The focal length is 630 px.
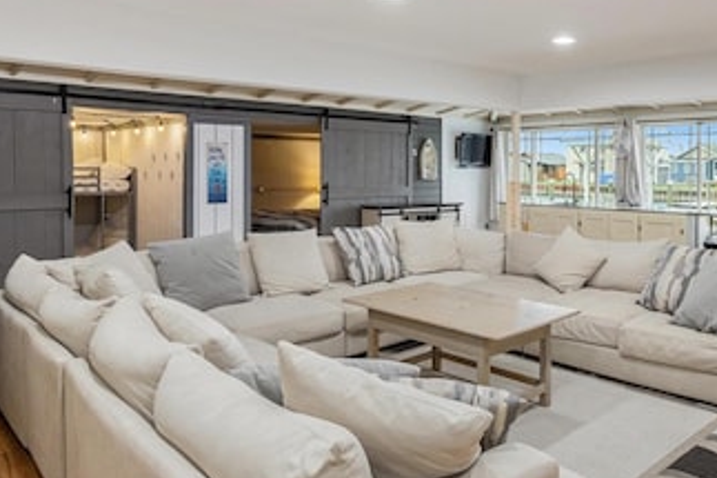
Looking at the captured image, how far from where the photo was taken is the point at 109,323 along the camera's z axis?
2.47 meters

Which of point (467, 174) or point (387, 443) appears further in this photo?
point (467, 174)

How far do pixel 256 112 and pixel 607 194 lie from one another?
476cm

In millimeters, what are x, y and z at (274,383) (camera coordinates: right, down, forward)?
(-231, 423, 2062)

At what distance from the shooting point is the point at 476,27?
14.0 feet

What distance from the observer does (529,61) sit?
556cm

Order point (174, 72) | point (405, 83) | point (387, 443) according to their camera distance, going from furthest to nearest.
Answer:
point (405, 83) → point (174, 72) → point (387, 443)

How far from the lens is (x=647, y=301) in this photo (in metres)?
3.93

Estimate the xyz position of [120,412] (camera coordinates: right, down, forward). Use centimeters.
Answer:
(-66, 49, 210)

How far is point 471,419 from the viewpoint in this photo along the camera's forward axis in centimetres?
151

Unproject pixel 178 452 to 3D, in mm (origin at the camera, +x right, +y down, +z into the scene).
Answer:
(-425, 521, 1786)

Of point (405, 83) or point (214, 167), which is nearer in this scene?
point (405, 83)

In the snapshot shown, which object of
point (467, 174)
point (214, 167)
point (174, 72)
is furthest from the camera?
point (467, 174)

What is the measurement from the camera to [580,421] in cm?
327

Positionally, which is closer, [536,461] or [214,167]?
[536,461]

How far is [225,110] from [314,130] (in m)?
1.24

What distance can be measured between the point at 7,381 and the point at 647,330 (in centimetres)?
340

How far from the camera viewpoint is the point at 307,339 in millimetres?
4201

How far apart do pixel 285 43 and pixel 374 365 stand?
342cm

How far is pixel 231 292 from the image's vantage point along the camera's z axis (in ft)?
14.8

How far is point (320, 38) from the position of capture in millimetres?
4894

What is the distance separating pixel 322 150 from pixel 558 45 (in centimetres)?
361

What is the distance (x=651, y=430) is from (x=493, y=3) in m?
2.54
